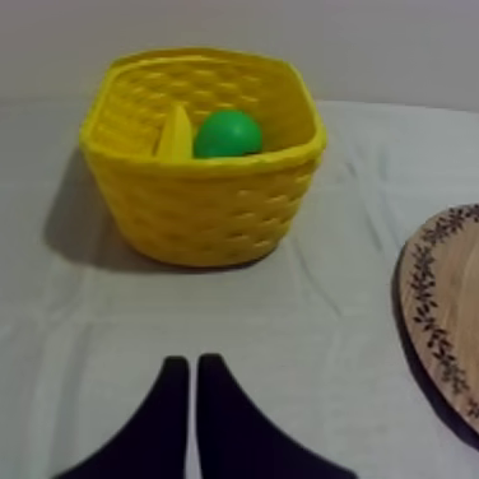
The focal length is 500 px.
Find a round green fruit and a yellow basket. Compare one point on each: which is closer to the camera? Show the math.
Round green fruit: pixel (227, 133), depth ≈ 45.7 cm
Yellow basket: pixel (200, 210), depth ≈ 35.2 cm
Depths: 35.2 < 45.7
Answer: yellow basket
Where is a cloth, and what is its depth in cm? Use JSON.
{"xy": [8, 319], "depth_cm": 36.6}
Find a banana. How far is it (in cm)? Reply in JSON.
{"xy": [173, 133], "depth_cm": 49.0}
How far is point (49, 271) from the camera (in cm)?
40.4
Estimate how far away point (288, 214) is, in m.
0.377
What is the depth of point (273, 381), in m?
0.313
